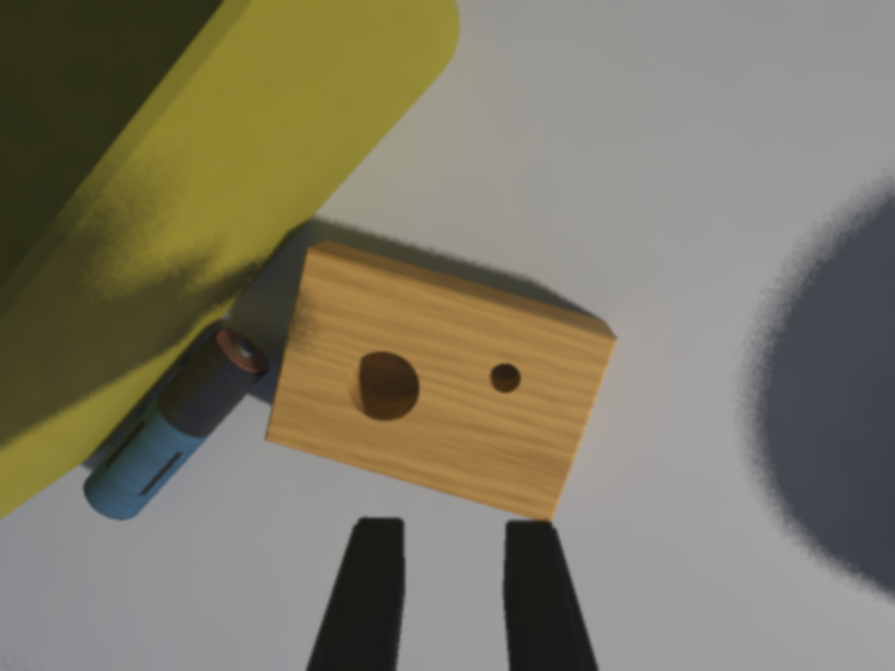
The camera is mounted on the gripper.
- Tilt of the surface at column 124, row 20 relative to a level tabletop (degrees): 0
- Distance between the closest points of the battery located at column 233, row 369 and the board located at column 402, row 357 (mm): 5
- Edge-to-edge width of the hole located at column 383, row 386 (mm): 15
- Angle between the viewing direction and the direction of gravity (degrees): 15
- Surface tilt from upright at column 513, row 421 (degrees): 90
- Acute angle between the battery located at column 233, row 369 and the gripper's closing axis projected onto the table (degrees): 47
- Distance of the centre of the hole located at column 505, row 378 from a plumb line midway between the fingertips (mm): 14
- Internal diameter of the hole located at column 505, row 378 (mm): 6
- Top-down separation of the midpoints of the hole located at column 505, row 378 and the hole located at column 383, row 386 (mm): 25
